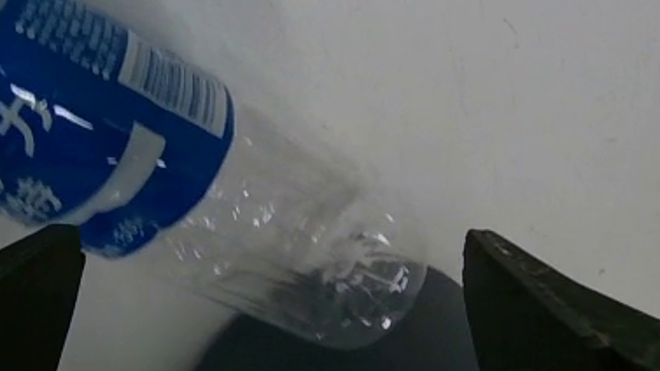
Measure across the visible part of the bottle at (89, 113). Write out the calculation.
Actual size ≈ 5.7 cm
Endpoints: (34, 224), (131, 30)
Size in the image = √((131 − 34)² + (224 − 30)²) = 217 px
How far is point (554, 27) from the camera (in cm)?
27.6
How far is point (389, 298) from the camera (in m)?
0.28
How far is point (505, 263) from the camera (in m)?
0.12
